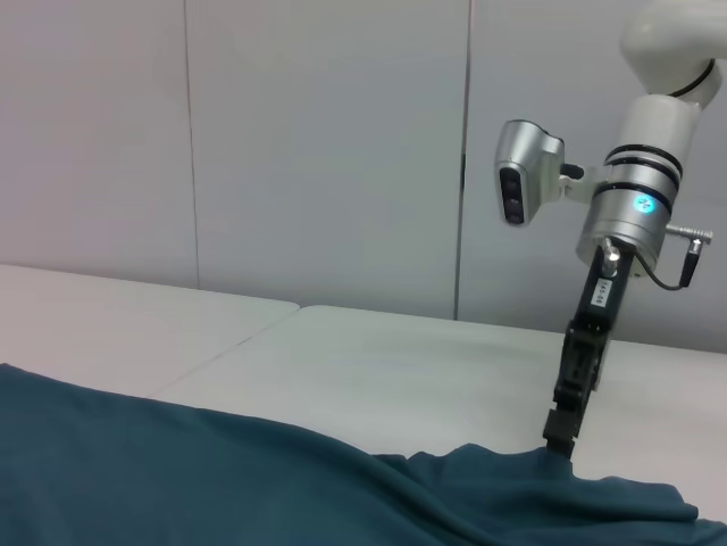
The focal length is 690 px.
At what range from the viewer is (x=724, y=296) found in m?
0.749

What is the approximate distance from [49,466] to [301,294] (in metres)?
0.472

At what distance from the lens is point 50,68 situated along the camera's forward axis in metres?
0.959

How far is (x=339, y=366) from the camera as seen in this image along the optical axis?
68.4 centimetres

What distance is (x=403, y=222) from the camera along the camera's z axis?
84.3 centimetres

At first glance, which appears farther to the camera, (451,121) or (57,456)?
(451,121)

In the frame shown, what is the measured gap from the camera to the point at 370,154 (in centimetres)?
83.5

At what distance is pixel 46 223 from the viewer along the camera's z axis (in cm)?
102.7

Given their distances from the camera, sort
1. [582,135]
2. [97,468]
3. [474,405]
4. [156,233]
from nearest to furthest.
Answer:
[97,468], [474,405], [582,135], [156,233]

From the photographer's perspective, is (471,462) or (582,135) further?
(582,135)

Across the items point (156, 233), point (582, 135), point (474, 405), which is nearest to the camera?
point (474, 405)

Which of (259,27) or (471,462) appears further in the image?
(259,27)

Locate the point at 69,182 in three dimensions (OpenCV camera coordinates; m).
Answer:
(-0.408, -0.135, 0.996)

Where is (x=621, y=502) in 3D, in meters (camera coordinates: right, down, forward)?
(0.161, 0.137, 0.424)

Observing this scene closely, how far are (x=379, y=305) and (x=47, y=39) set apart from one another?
580 mm

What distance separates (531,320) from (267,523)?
490 mm

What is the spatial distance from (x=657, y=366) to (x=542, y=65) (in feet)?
1.102

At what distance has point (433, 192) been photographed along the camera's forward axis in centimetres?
82.1

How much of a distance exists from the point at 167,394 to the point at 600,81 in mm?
537

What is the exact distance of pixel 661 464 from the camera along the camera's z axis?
1.665 feet

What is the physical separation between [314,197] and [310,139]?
0.072 metres

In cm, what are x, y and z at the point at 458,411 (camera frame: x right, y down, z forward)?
(8.7, 11.4, 58.9)

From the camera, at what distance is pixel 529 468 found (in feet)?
1.565
